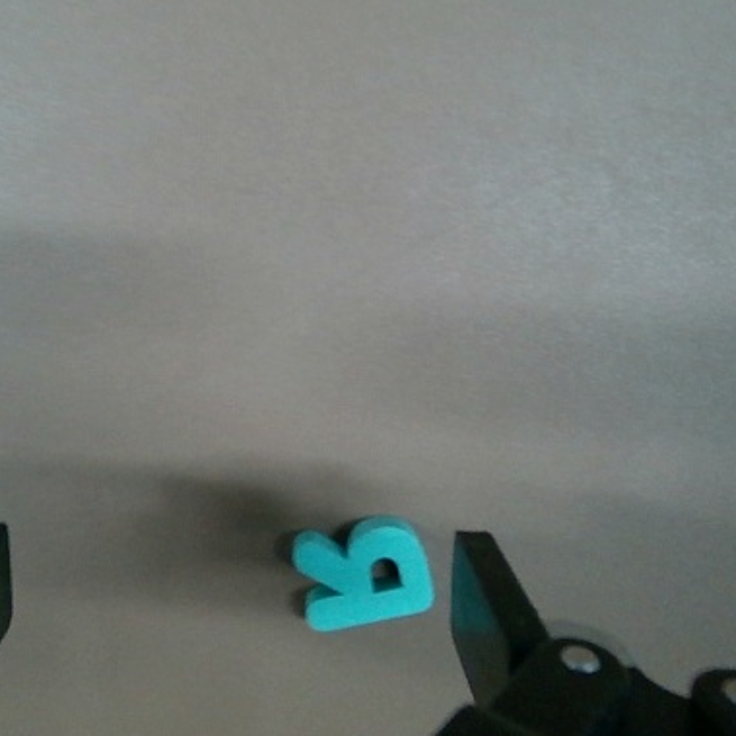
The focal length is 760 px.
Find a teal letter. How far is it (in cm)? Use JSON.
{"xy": [366, 575], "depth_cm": 19.7}
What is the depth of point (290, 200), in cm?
19.9
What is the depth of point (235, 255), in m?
0.200
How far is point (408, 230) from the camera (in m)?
0.199
